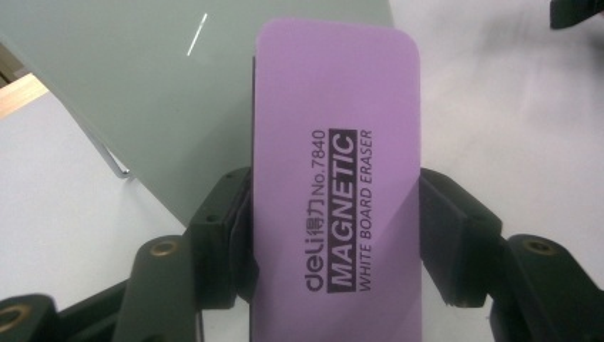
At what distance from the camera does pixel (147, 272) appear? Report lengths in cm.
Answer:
5.6cm.
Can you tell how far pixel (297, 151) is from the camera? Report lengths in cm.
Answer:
7.8cm.
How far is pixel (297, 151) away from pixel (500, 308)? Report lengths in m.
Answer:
0.055m.
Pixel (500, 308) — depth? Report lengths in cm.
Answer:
6.1cm.
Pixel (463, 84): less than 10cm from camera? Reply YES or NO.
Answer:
NO.
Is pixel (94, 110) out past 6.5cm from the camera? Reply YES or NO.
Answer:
YES.
